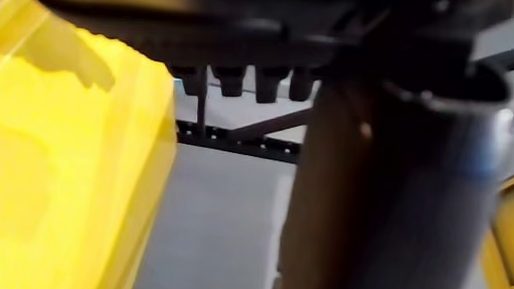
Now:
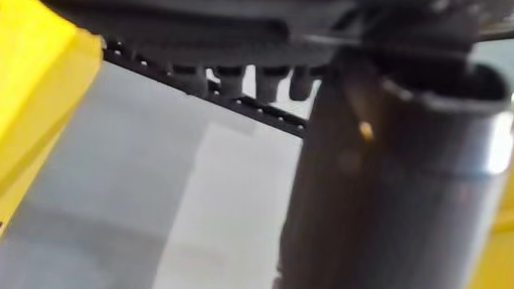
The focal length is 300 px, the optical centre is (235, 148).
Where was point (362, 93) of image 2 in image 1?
on the gripper
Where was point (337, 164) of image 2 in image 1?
on the gripper
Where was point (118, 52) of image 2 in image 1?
[189, 132]
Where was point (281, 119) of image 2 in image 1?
hidden
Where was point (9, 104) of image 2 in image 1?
[119, 218]
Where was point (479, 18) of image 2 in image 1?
on the gripper
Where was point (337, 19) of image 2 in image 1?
on the gripper
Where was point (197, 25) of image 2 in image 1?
on the gripper
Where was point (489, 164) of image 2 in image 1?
on the gripper
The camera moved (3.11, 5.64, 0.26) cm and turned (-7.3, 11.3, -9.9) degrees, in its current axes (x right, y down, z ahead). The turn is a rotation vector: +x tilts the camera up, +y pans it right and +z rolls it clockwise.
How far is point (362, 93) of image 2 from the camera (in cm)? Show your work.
Match in image 1: it moves with the camera, so can't triangulate
Depth by eye ≈ 4.6 cm
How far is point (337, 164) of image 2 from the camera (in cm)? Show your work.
Match in image 1: it moves with the camera, so can't triangulate
Depth by eye ≈ 4.9 cm
